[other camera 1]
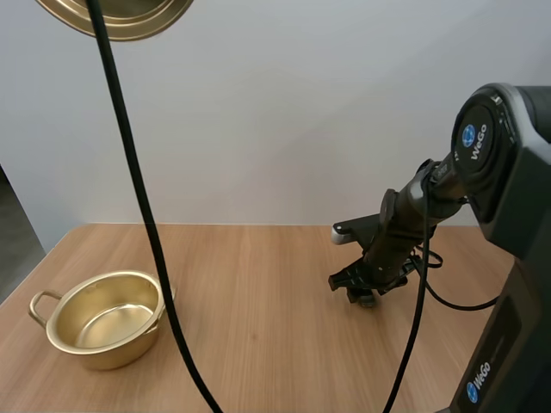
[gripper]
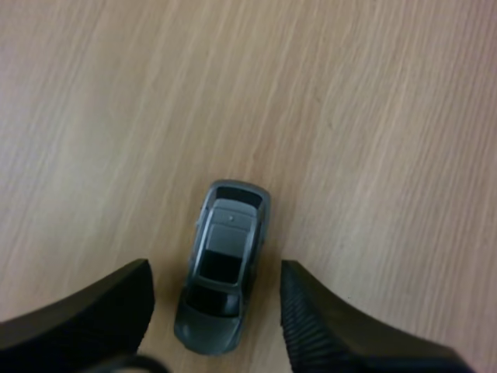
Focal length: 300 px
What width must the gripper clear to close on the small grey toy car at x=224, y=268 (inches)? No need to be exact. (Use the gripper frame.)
1 in.

